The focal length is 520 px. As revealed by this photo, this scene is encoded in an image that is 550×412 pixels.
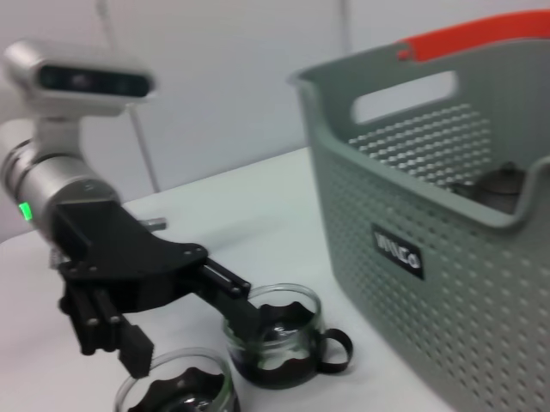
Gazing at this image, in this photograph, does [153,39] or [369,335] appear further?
[153,39]

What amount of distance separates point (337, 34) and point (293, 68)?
8.6cm

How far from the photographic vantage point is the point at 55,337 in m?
0.49

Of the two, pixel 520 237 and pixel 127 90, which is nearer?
pixel 520 237

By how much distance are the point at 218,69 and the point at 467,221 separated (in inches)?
23.32

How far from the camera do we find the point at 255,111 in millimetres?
810

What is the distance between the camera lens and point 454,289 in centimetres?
27.7

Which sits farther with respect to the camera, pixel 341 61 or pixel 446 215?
pixel 341 61

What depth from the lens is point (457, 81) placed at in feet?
1.64

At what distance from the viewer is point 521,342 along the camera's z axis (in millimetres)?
242

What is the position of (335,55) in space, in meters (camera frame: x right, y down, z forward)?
(0.087, -0.241, 0.821)

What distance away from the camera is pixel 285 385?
1.222 ft

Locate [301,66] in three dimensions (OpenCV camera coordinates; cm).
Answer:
(3.2, -22.0, 80.7)

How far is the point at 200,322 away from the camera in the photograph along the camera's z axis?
1.539 ft

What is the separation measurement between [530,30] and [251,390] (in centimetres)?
39.7

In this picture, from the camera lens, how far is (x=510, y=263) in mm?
229

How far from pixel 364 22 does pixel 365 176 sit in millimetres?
525

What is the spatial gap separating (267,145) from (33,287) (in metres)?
0.41

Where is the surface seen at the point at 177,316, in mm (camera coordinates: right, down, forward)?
(-95, 100, 485)

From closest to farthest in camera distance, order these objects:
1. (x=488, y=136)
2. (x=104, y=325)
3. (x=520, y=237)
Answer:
1. (x=520, y=237)
2. (x=104, y=325)
3. (x=488, y=136)

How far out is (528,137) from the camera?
0.51 metres

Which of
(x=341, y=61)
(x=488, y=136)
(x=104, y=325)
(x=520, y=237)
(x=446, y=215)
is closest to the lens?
(x=520, y=237)

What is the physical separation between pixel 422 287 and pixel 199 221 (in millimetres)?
407
